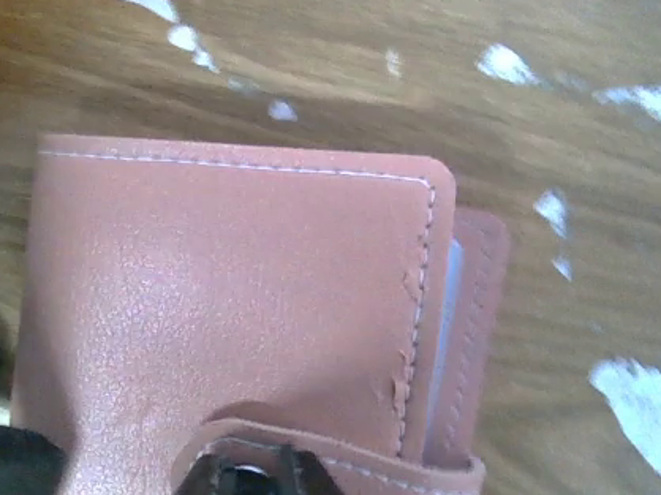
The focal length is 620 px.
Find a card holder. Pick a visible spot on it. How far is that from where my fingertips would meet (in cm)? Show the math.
Where the fingertips would meet: at (258, 488), depth ≈ 9.6 cm
Card holder: at (241, 301), depth ≈ 9.3 cm
Forward = object depth − fingertip depth = 9.3 − 9.6 = -0.3 cm
Right of the fingertips ≈ -0.3 cm
Down from the fingertips ≈ -2.9 cm
Straight-line distance = √(forward² + right² + down²) = √((-0.3)² + (-0.3)² + (-2.9)²) = 2.9 cm
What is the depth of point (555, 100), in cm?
10.3
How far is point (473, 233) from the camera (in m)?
0.099
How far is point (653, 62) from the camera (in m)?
0.100
